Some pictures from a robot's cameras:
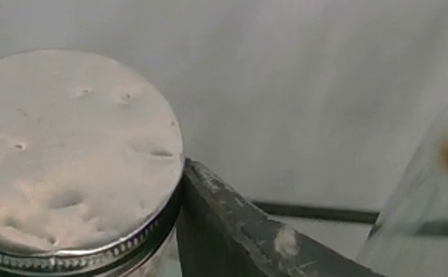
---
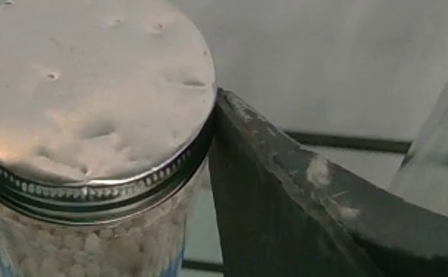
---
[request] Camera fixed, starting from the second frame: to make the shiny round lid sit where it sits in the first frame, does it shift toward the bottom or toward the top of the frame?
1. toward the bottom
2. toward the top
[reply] 1. toward the bottom
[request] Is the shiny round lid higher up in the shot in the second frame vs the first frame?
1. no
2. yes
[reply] 2. yes
